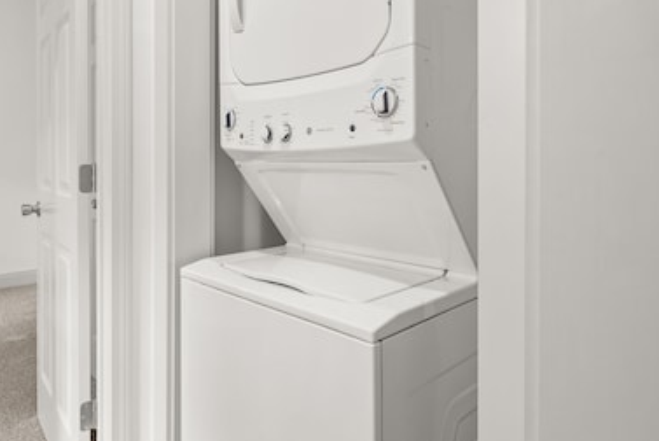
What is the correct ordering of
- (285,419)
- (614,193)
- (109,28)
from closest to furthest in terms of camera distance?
(614,193) < (285,419) < (109,28)

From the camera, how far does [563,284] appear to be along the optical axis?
1.69 feet

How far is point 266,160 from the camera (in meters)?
1.20

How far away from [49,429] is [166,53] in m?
1.55

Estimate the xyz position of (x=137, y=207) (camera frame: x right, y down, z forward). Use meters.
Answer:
(-0.58, -0.04, 1.40)

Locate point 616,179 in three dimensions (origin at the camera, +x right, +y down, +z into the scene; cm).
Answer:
(27, -4, 47)

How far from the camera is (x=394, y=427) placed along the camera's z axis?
87 cm

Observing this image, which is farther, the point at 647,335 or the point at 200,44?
the point at 200,44

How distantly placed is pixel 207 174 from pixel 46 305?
1.04 metres

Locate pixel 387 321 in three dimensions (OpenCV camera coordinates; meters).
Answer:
(0.09, 0.17, 0.85)

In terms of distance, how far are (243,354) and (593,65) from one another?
0.88m

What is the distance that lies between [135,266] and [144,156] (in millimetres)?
332

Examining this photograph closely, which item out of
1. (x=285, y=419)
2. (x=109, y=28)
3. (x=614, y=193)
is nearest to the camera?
(x=614, y=193)

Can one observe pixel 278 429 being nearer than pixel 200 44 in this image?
Yes

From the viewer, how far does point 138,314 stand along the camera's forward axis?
1.44 metres

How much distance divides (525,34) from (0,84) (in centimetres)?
465

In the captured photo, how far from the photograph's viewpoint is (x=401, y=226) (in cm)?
112

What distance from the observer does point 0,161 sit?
395cm

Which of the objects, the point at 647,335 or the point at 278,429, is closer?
the point at 647,335

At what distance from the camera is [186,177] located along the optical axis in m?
1.32

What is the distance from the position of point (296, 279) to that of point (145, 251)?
1.96 feet

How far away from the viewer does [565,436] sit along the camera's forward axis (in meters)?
0.54

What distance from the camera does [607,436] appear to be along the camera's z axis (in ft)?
1.67
